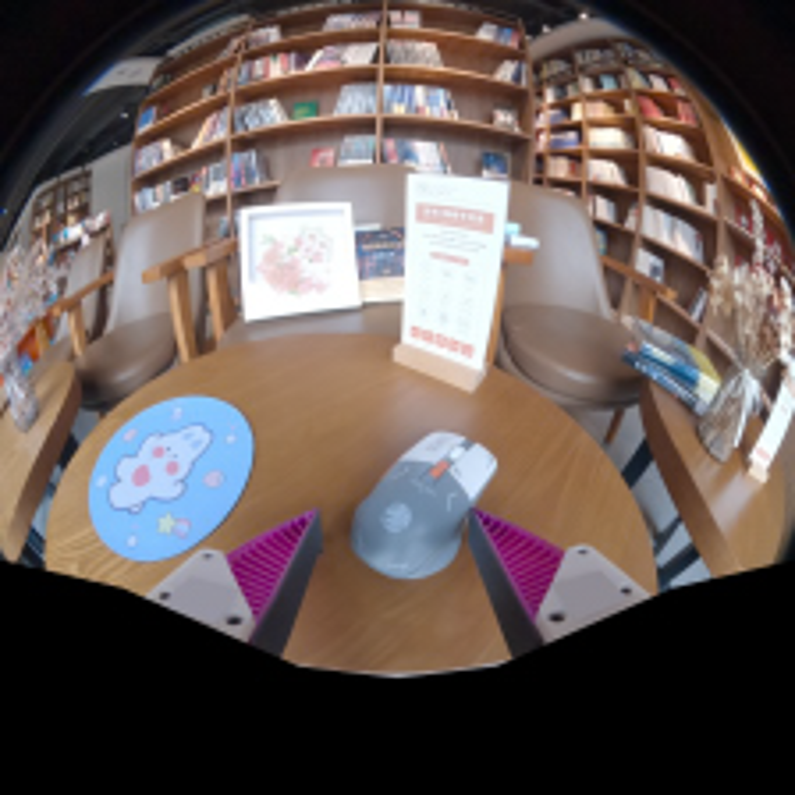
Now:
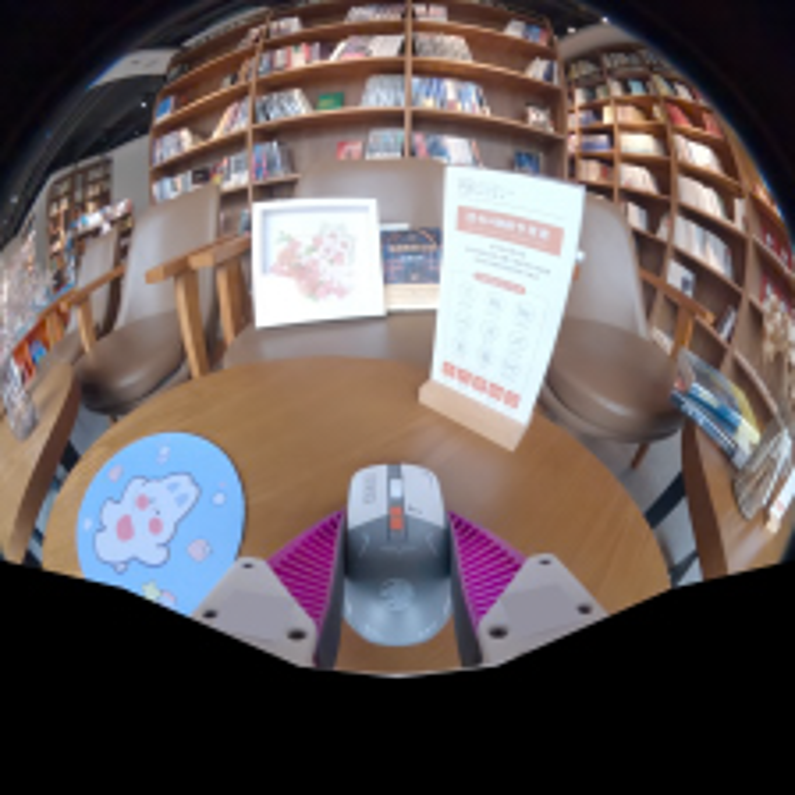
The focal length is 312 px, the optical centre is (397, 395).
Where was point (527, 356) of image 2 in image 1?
[475, 313]
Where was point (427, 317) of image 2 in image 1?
[398, 306]
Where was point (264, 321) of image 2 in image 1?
[252, 315]
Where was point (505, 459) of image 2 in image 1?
[466, 399]
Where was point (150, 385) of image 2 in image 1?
[145, 378]
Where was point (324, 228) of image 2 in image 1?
[304, 230]
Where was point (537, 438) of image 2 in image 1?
[494, 384]
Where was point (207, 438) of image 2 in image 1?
[216, 396]
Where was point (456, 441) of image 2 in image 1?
[424, 387]
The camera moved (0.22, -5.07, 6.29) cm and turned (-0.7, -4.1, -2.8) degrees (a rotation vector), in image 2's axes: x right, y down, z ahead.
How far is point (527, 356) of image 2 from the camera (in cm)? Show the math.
Same point in image 1: (475, 313)
Lens distortion: too large to triangulate
Depth ≈ 22.3 cm
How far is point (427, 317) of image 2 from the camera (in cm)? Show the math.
Same point in image 1: (398, 306)
Lens distortion: small
With the camera's turn undone = (398, 306) rotated by (0.7, 4.1, 2.8) degrees = (425, 302)
Disparity in y = 302 - 317 = -15 px
Pixels from centre = 302 - 395 = -93 px
Depth = (focal length × move down - pixels from centre × move ahead) / disparity = (312 × (-5.07) - (-93) × 6.29) / (-15) = (-1581.84 - (-584.97)) / (-15) = -996.87 / (-15) = 66.5 cm
